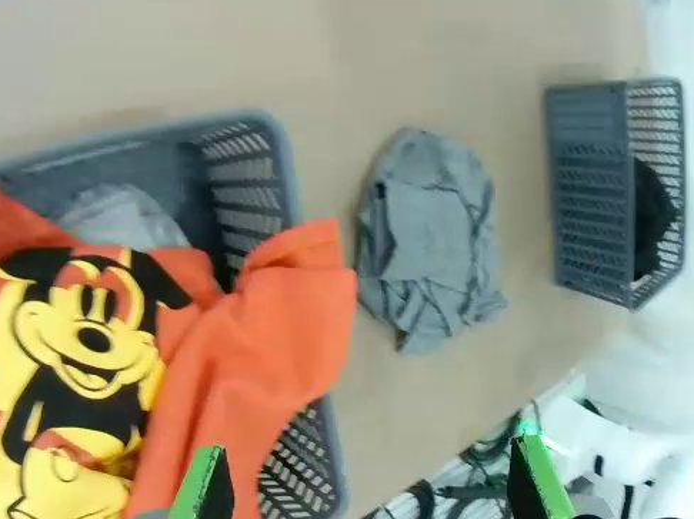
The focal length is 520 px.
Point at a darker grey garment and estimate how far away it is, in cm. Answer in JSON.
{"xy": [427, 263], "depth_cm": 49.3}
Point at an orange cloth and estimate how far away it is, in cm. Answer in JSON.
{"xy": [64, 384], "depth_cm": 21.2}
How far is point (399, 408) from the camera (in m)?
0.572
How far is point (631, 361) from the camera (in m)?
1.671
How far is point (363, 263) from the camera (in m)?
0.484
